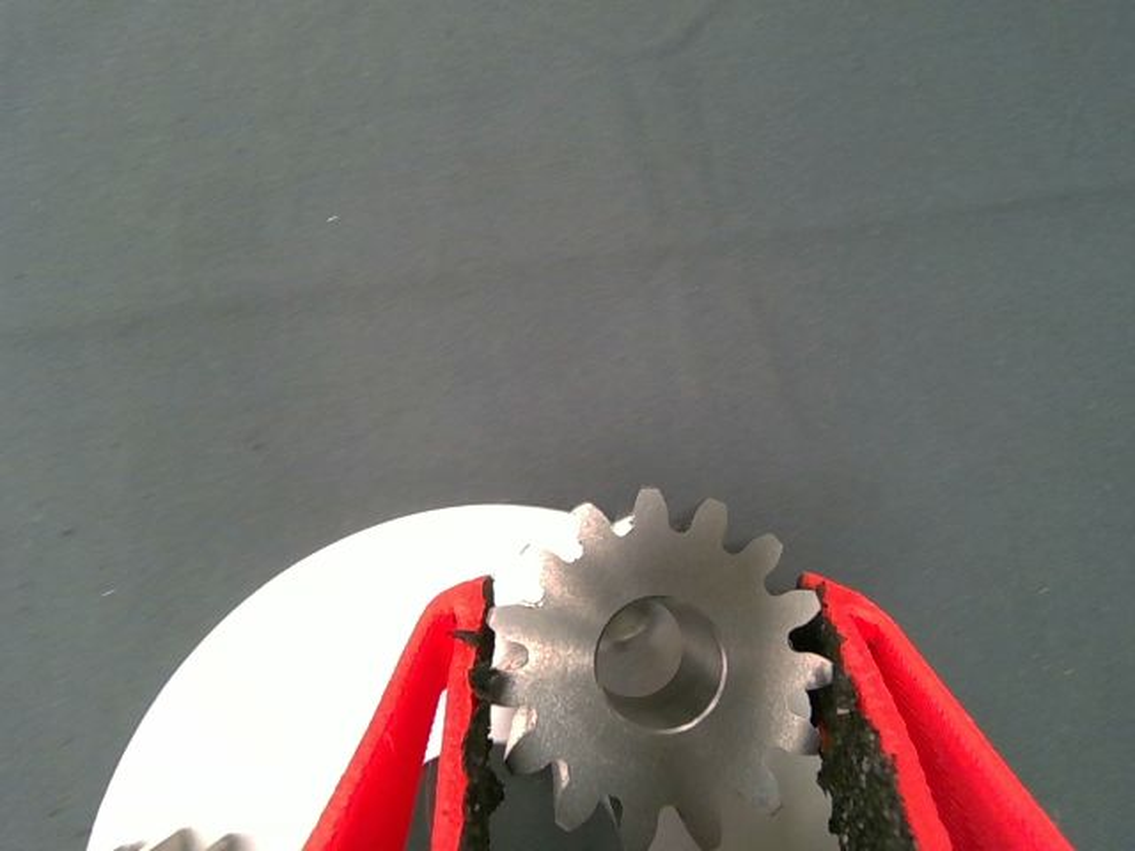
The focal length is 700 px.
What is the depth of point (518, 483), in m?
0.14
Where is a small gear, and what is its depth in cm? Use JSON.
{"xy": [657, 681], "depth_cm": 8.3}
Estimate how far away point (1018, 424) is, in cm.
15.9
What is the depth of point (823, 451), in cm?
15.3
